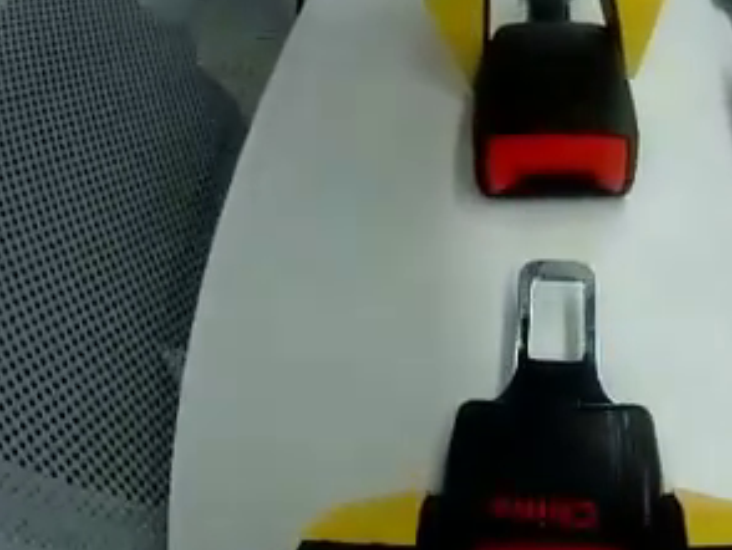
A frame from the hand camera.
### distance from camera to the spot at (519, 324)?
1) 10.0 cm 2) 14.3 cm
2

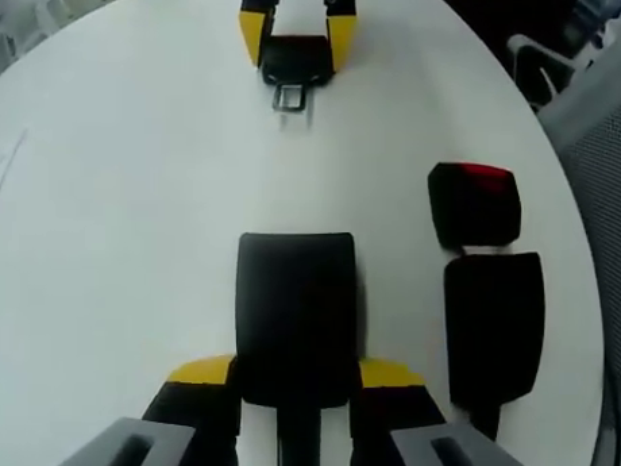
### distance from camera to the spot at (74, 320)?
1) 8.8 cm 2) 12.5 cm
2

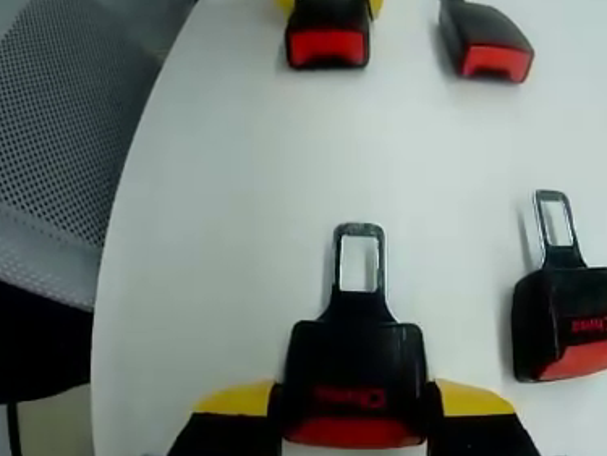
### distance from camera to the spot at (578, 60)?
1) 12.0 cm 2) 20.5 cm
2

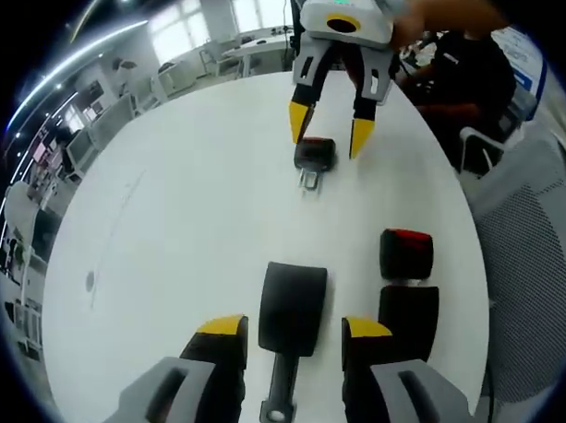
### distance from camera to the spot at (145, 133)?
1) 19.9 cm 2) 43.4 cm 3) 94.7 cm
2

